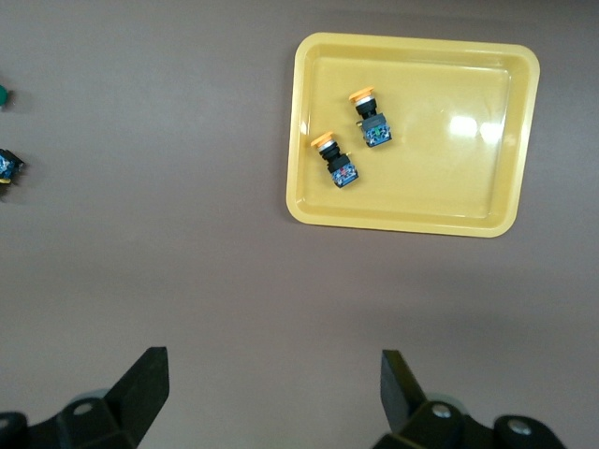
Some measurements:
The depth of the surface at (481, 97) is 0.52 meters.
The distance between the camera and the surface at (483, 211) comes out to 0.55 meters.
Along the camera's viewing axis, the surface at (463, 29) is 0.51 meters out.
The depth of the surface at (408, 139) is 0.54 meters.
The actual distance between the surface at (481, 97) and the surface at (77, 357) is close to 0.77 meters.
